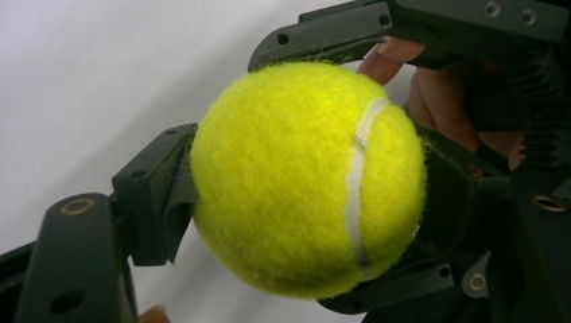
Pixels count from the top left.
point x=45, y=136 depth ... 13.2 cm
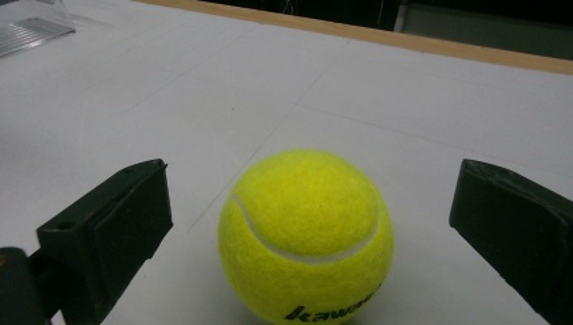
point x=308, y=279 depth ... 8.4 cm
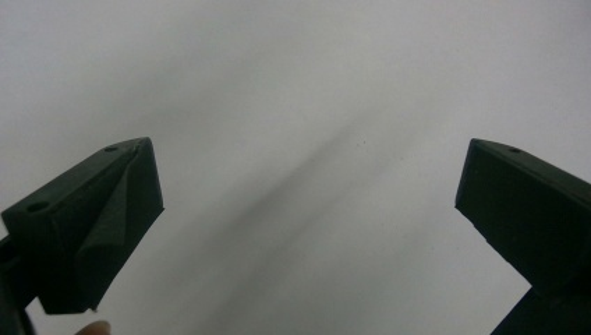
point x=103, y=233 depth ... 6.4 cm
